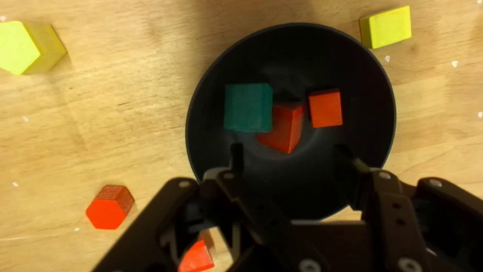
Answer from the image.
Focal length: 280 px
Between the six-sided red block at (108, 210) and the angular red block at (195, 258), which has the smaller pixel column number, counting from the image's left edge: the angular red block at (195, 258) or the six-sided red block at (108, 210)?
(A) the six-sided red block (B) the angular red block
A

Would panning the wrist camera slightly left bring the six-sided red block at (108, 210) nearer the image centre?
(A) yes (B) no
A

